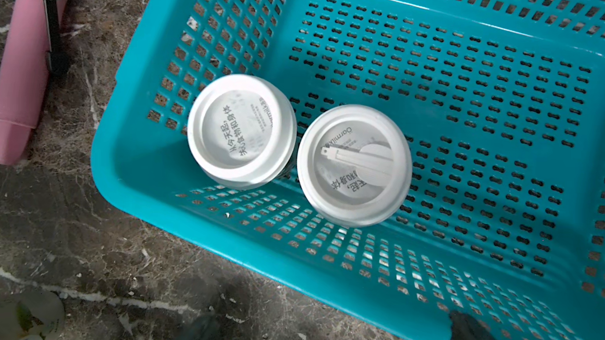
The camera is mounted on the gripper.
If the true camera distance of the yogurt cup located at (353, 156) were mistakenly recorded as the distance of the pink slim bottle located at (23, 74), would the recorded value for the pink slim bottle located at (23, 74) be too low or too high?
too low
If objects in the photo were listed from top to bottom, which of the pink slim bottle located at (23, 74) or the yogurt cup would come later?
the yogurt cup
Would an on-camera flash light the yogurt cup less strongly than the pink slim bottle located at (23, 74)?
no
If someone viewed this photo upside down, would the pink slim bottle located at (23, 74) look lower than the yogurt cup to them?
yes
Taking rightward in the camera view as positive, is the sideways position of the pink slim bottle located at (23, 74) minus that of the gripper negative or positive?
negative
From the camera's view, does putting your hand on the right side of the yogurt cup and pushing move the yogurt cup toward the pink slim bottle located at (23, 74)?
yes
